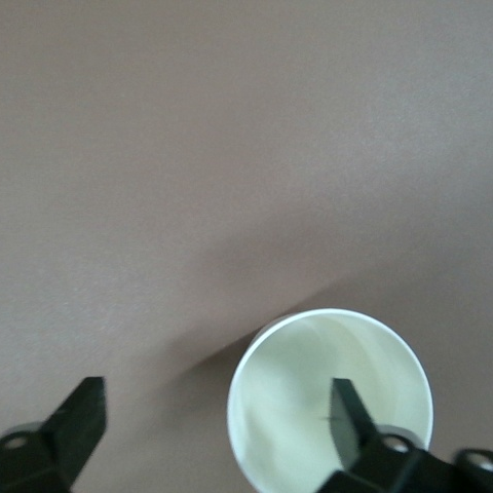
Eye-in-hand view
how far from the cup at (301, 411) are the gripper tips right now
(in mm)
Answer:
79mm, roughly.
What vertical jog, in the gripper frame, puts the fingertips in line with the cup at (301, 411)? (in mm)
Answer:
You'd move 34mm down.
